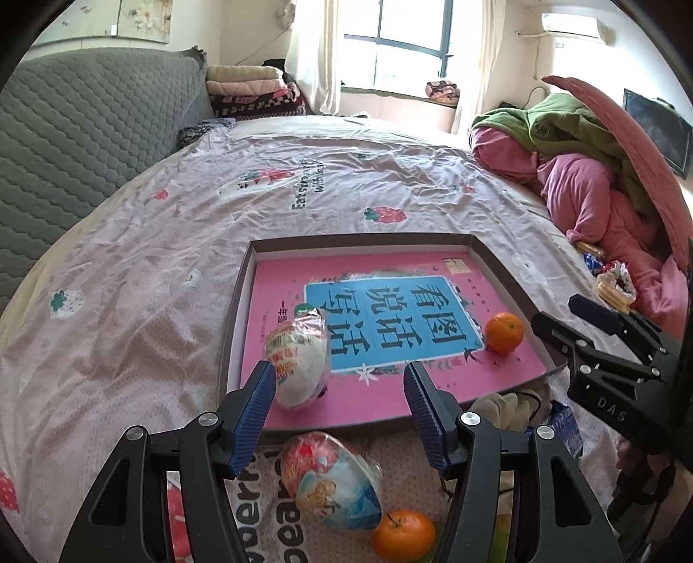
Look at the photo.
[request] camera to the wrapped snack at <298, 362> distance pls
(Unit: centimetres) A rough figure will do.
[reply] 17 cm or so.
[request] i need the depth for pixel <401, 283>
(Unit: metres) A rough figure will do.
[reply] The camera is 0.30 m from pixel <401, 283>.
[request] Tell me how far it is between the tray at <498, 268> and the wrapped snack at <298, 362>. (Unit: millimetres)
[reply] I get 272 mm.
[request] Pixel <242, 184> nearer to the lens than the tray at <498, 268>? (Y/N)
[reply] N
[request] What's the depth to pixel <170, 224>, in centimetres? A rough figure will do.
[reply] 36 cm from the camera.
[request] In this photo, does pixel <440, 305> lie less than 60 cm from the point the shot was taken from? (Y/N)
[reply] Y
